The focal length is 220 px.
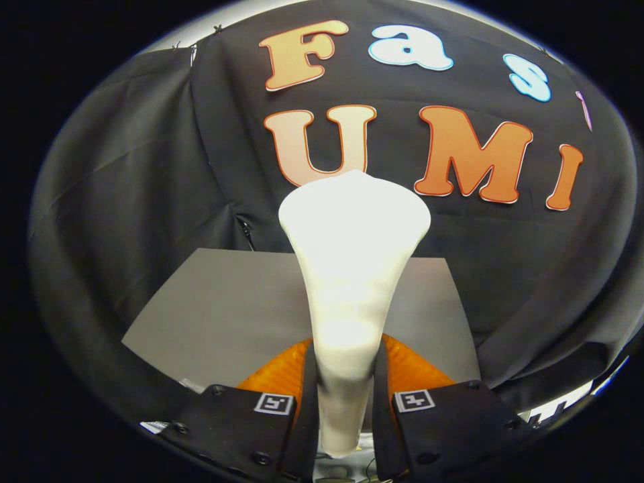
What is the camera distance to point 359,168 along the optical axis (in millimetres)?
669

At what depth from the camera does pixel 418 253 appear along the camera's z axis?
2.566ft

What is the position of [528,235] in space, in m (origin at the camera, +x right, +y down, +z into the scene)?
(0.786, -0.032, 0.535)

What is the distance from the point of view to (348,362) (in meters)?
0.101

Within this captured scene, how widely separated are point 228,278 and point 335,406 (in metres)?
0.352

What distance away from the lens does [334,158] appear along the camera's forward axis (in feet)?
2.215

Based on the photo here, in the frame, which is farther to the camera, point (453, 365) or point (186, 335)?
point (186, 335)

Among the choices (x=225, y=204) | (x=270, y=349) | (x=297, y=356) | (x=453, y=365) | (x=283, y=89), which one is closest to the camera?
(x=297, y=356)

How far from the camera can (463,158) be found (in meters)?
0.514

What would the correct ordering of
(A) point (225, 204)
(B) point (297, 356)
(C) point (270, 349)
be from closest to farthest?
(B) point (297, 356) → (C) point (270, 349) → (A) point (225, 204)

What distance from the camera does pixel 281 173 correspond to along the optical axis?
0.771 m

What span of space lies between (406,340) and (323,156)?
66.1cm

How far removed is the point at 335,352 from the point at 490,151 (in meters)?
0.736

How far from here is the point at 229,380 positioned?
0.674 ft

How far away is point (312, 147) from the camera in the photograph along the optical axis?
2.194 ft

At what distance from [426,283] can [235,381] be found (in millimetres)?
344

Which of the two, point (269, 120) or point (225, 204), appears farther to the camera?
point (225, 204)

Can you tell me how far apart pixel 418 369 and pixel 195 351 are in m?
0.317

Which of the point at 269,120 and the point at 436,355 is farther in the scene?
the point at 269,120

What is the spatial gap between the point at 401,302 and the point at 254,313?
0.228 metres

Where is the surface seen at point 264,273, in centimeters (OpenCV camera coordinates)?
(-11.0, 6.8, 39.7)

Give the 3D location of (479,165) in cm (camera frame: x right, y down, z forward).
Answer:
(48.3, -28.3, 50.2)

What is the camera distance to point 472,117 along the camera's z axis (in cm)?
41.6
